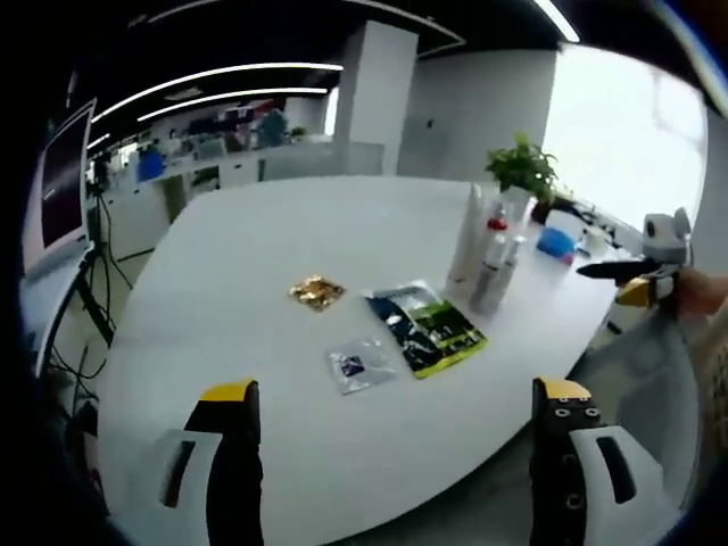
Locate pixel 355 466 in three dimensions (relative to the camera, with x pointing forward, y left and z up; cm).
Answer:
(15.9, 2.8, -16.0)

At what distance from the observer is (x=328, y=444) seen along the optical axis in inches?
6.84

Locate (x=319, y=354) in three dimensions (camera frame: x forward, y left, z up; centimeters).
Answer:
(25.8, 7.8, -8.5)

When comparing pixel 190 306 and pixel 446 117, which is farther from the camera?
pixel 446 117

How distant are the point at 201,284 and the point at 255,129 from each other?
183.75 inches

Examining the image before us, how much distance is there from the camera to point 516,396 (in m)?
0.231

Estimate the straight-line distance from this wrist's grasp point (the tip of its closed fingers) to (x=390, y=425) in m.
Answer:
0.114

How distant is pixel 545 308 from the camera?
0.382 metres

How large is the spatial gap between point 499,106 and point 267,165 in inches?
96.55

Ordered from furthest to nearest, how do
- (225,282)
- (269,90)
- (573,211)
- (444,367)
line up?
(269,90) → (573,211) → (225,282) → (444,367)

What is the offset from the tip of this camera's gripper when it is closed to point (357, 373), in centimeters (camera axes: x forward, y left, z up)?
(12.0, 3.0, -5.0)

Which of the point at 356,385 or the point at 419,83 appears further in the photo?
the point at 419,83

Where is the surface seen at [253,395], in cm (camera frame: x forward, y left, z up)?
(8.7, 6.0, -5.2)

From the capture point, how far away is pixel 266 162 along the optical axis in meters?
1.003

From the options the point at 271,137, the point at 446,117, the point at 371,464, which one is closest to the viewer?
the point at 371,464

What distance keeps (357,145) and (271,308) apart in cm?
189.0

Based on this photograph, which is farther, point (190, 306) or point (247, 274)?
point (247, 274)

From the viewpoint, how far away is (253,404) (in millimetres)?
82

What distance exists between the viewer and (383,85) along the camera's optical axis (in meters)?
2.070

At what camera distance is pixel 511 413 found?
212 mm

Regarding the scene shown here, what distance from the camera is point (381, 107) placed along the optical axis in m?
2.238

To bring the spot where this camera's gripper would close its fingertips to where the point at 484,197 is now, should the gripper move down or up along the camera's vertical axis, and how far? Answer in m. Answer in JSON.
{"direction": "up", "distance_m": 0.161}

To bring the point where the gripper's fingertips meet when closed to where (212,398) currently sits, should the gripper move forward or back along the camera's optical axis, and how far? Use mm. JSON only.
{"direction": "back", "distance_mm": 51}

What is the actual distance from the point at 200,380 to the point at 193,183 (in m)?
4.088

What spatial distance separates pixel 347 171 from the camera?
184.0cm

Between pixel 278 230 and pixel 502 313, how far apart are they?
494 millimetres

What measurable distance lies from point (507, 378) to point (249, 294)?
37.7 centimetres
